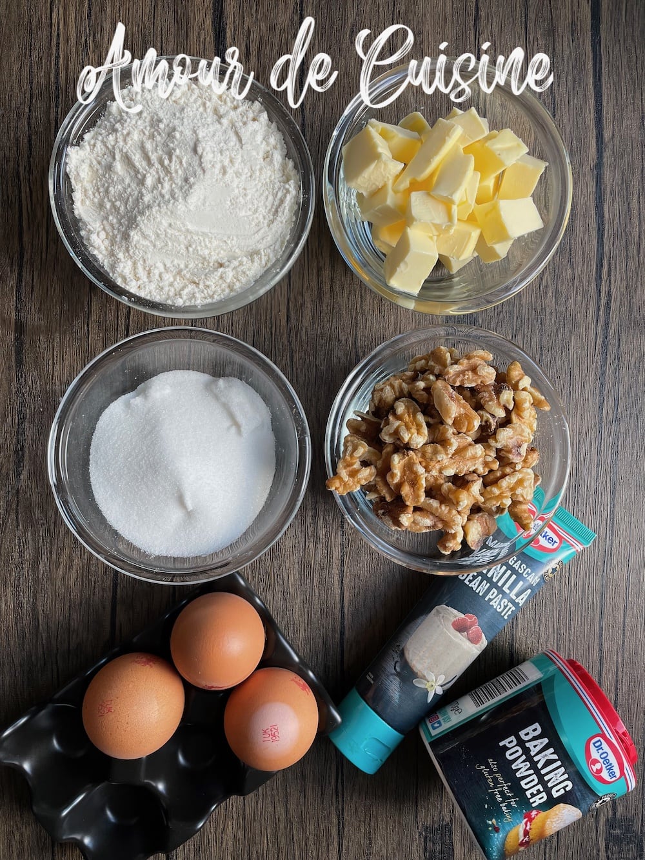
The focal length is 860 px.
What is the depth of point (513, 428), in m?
0.374
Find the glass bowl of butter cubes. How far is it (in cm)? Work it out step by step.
Pixel: (446, 193)
Edges: (324, 173), (569, 212)
Size in pixels = √((569 - 324)² + (212 - 173)²) = 248 px
Real size ≈ 11.1 cm
Depth = focal length · real size / size in pixels = 860 · 11.1 / 248 = 38.5 cm
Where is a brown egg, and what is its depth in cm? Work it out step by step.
Pixel: (133, 705)
Edges: (100, 750), (165, 660)
Size in pixels = √((165 - 100)² + (750 - 660)²) = 111 px
Real size ≈ 4.9 cm
Depth = focal length · real size / size in pixels = 860 · 4.9 / 111 = 38.0 cm
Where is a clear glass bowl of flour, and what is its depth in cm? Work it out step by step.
Pixel: (90, 260)
Edges: (49, 191), (312, 217)
Size in pixels = √((312 - 49)² + (217 - 191)²) = 264 px
Real size ≈ 12.5 cm
Depth = focal length · real size / size in pixels = 860 · 12.5 / 264 = 40.7 cm
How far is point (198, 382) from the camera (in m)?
0.419
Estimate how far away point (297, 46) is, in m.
0.425
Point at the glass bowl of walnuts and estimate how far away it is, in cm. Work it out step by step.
Pixel: (447, 449)
Edges: (427, 328), (468, 571)
Size in pixels = √((468 - 427)² + (571 - 328)²) = 246 px
Real size ≈ 10.9 cm
Depth = focal length · real size / size in pixels = 860 · 10.9 / 246 = 38.1 cm
